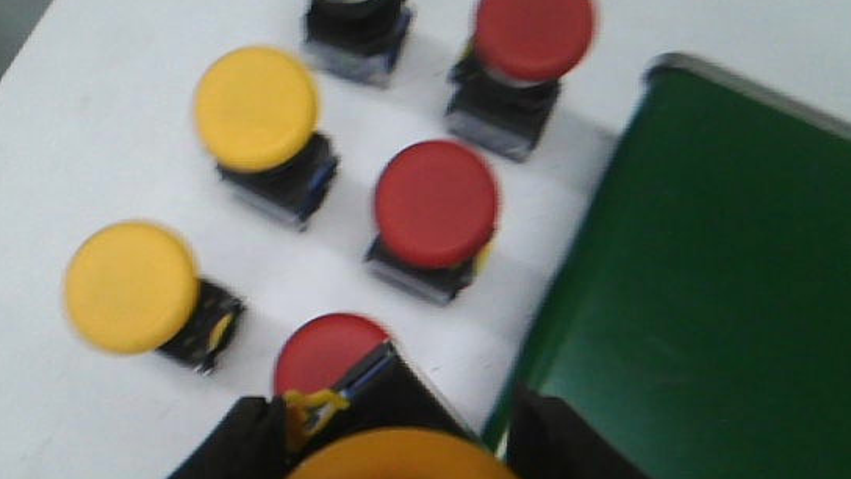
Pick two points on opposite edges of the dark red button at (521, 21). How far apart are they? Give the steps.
True size ≈ 3.6 cm
Edges: (476, 21), (593, 21)
Size in the image = 593 − 476 = 117 px
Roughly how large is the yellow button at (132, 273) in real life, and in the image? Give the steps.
True size ≈ 3.8 cm
Edges: (132, 221), (132, 352)
Size in the image = 352 − 221 = 131 px
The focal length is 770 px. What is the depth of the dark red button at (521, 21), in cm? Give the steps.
Distance = focal length × true size ÷ size in the image = 770 × 3.6 ÷ 117 = 23.7 cm
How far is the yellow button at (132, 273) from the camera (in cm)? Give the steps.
Distance = focal length × true size ÷ size in the image = 770 × 3.8 ÷ 131 = 22.3 cm
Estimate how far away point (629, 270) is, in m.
0.228
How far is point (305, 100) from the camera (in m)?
0.231
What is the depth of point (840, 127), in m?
0.233
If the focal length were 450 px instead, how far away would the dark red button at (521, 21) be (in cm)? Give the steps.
Distance = focal length × true size ÷ size in the image = 450 × 3.6 ÷ 117 = 13.8 cm
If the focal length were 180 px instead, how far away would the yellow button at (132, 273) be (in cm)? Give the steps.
Distance = focal length × true size ÷ size in the image = 180 × 3.8 ÷ 131 = 5.2 cm
